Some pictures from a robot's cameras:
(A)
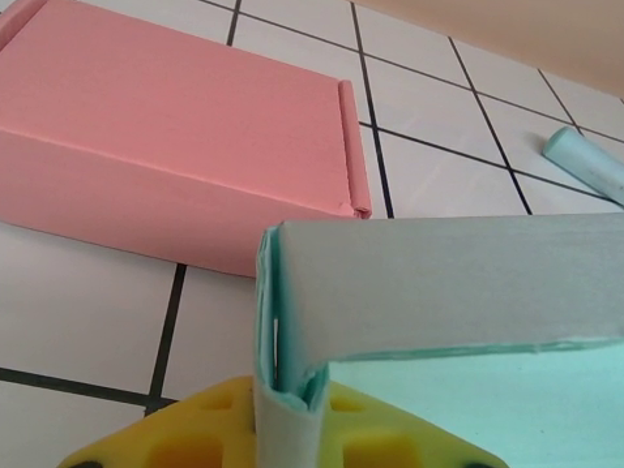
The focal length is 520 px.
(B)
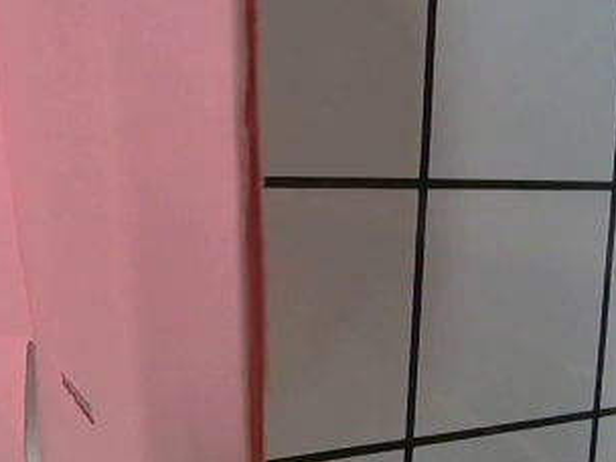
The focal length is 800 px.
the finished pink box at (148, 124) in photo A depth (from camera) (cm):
18.3
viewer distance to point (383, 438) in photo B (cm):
30.5
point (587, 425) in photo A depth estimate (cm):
11.1
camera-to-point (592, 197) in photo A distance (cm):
36.8
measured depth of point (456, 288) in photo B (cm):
31.5
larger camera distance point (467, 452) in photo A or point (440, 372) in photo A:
point (440, 372) in photo A
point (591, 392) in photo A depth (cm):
10.6
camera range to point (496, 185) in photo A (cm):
33.3
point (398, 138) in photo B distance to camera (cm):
29.4
